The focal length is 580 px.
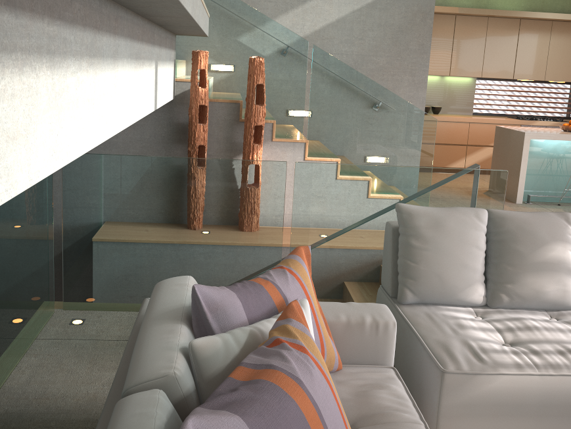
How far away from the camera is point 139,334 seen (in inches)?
69.5

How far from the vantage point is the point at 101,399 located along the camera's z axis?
2710 mm

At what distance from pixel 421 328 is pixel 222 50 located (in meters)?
3.51

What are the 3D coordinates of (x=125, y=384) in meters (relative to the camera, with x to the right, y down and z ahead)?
(-0.41, 0.44, 1.53)

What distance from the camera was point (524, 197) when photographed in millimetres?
7565

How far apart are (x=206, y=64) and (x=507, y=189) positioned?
4495mm

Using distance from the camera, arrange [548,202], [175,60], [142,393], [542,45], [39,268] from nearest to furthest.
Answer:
[142,393] → [39,268] → [175,60] → [548,202] → [542,45]

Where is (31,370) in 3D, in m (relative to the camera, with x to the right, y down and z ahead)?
(-1.26, 0.77, 2.91)

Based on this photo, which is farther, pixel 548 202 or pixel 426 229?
pixel 548 202

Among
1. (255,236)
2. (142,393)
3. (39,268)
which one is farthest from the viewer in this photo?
(255,236)

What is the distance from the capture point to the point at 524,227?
9.90ft

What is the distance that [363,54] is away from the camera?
22.1 ft

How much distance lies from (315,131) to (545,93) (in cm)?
617

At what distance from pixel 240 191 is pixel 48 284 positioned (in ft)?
4.10

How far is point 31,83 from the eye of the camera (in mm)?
1429

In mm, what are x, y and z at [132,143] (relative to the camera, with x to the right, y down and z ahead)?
(-1436, -661, 5370)

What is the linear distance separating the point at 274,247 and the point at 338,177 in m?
0.58

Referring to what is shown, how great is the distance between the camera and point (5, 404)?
2.62 m

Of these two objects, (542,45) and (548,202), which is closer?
(548,202)

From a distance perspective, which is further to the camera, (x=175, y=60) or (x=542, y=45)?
(x=542, y=45)

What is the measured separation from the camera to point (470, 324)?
9.15ft

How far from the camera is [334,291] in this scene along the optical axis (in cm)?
373

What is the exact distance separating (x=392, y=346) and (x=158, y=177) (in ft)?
5.76
